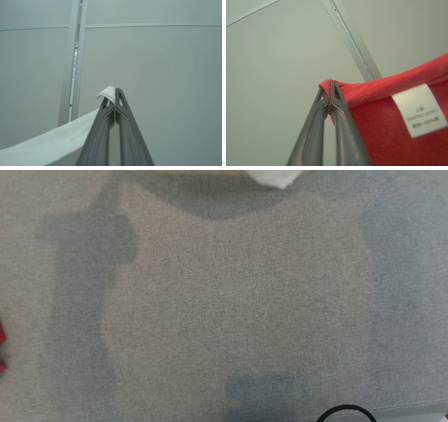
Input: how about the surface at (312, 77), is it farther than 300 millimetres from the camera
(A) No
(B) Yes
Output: (B) Yes
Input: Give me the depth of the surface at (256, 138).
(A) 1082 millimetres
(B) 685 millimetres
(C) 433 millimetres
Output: (C) 433 millimetres
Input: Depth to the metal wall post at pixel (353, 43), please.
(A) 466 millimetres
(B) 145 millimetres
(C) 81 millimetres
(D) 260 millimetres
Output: (A) 466 millimetres
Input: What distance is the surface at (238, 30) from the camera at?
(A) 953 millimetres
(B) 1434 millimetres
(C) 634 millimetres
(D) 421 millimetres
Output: (D) 421 millimetres
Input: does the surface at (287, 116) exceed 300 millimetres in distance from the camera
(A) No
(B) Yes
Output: (B) Yes
